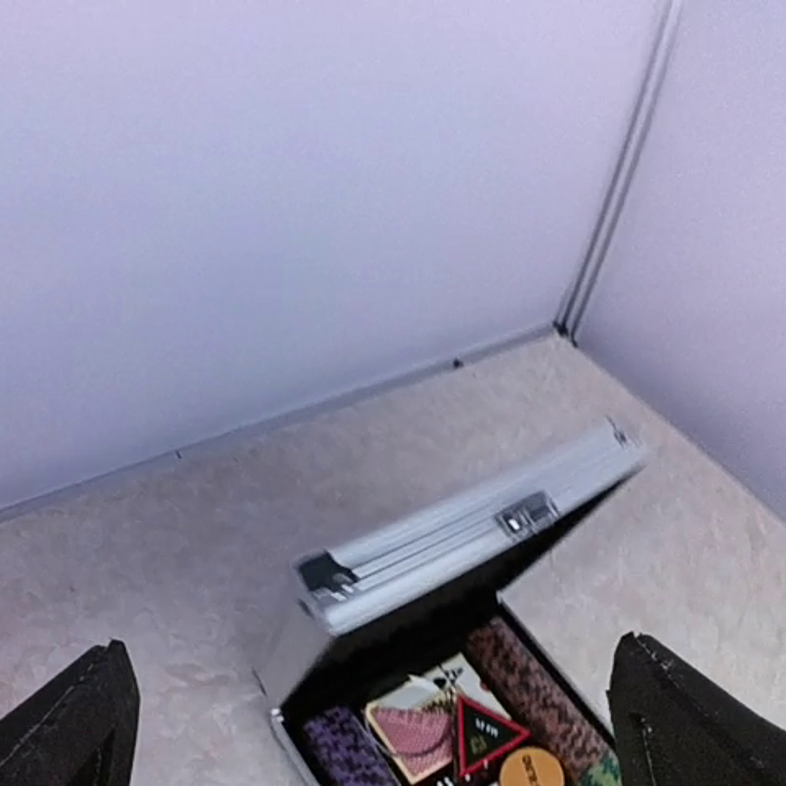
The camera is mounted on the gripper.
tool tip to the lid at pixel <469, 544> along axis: 4.4in
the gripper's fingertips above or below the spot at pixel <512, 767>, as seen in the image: above
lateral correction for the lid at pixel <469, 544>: right
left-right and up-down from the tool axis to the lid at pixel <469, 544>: right by 1.6in, then down by 2.6in
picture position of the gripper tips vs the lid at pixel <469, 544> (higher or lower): lower
